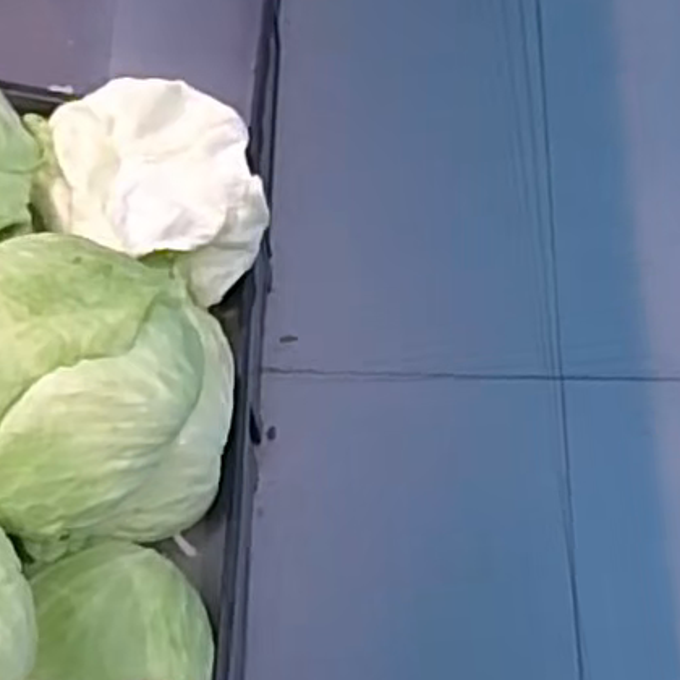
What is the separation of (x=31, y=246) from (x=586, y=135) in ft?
4.37

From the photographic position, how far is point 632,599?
1.59 m

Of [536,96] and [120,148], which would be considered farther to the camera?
[536,96]

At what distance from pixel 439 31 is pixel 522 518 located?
966mm

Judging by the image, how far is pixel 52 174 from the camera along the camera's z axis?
2.457 feet

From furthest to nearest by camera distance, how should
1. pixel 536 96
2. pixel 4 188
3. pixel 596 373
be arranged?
pixel 536 96
pixel 596 373
pixel 4 188

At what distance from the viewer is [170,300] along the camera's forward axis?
674mm

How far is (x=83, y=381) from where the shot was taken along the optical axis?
62.8 cm

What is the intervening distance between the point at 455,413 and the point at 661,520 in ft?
1.26

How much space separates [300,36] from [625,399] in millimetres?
979

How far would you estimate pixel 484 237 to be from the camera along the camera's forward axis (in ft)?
6.12

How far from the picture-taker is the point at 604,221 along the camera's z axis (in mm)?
1735

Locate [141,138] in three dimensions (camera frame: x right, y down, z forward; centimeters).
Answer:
(-14.9, -15.2, 76.0)

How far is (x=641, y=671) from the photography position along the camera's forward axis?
1563mm

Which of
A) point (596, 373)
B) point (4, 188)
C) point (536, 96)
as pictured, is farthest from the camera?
point (536, 96)

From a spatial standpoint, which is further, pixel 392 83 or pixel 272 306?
pixel 392 83

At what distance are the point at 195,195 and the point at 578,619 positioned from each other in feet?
3.53

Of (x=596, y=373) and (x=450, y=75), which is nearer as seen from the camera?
(x=596, y=373)

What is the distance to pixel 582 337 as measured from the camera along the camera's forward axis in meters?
1.68

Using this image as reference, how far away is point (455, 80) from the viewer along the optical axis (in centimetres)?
196.3

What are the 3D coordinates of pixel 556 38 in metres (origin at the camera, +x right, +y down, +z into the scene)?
(0.404, -0.564, 1.900)

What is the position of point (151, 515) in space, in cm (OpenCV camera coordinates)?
(-13.5, 12.5, 70.9)

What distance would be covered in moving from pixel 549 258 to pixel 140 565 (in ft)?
4.00
